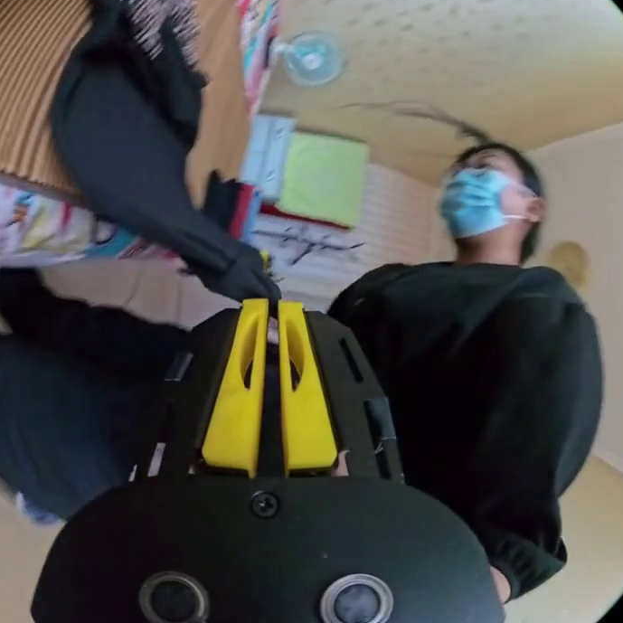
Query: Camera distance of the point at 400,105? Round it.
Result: 1.7 m
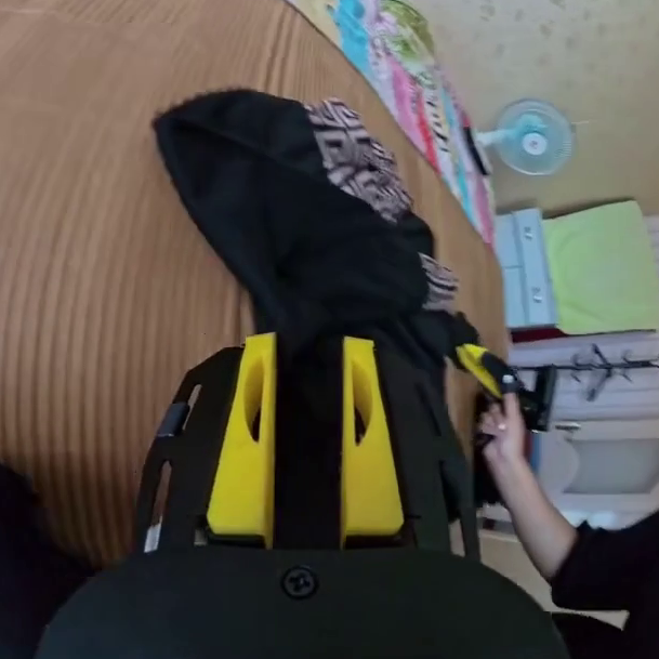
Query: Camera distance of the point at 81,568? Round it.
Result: 0.1 m
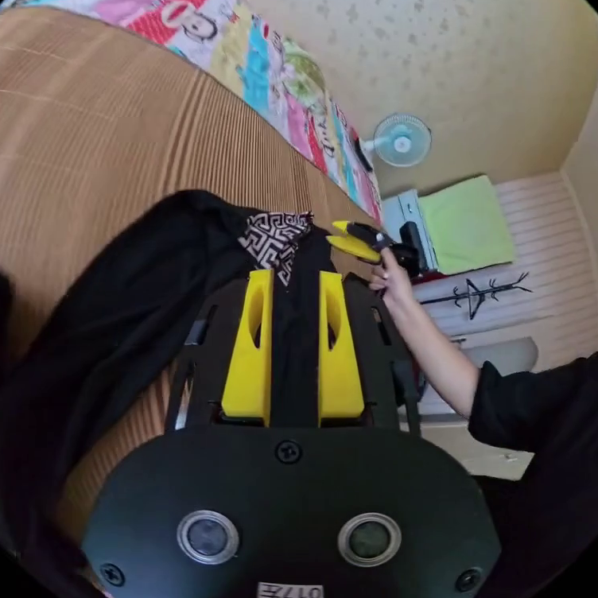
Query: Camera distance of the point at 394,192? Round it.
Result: 2.1 m
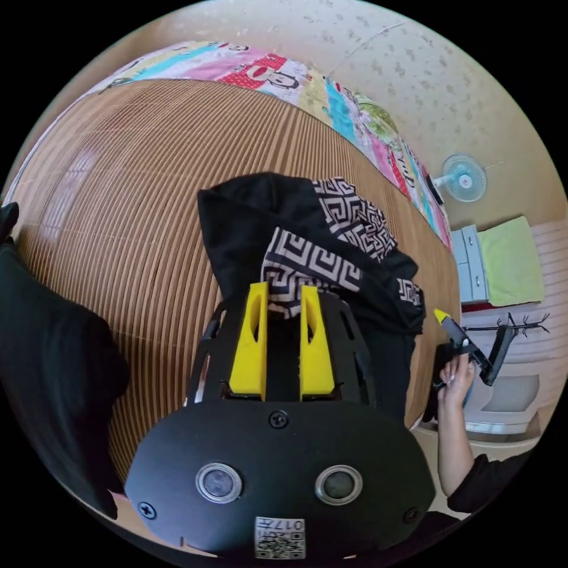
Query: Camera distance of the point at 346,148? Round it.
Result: 0.3 m
